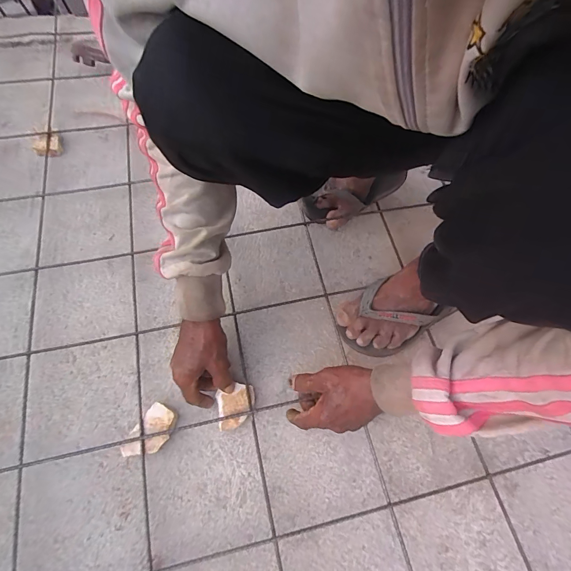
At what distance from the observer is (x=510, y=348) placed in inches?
11.38

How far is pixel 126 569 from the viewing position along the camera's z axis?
0.423m

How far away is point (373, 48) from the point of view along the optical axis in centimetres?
16.8

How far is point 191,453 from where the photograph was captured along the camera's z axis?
477 millimetres

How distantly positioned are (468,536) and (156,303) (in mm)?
560

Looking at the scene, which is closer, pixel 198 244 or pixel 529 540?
pixel 198 244

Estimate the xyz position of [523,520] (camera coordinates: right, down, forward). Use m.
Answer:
(0.326, 0.321, 0.468)

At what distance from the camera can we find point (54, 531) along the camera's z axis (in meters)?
0.434

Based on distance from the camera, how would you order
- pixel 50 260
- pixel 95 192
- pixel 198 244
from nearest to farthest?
pixel 198 244 < pixel 50 260 < pixel 95 192

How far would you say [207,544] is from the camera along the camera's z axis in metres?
0.433

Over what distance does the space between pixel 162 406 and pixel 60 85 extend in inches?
29.18

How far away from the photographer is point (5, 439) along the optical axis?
0.478 metres

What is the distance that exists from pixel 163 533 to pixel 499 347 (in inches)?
17.85

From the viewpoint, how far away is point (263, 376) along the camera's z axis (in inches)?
20.72

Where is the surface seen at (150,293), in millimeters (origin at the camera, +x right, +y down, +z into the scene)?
(-225, 13, 572)

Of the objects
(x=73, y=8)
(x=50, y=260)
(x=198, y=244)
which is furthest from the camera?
(x=73, y=8)

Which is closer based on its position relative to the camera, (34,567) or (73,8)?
(34,567)

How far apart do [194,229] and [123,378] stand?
27.2 cm

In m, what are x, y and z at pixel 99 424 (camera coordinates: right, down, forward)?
(-0.262, 0.197, 0.483)

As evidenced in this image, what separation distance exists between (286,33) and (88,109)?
0.725 metres

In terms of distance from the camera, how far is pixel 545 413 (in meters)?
0.265

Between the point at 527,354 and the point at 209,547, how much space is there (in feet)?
1.407

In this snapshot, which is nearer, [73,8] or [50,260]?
[50,260]
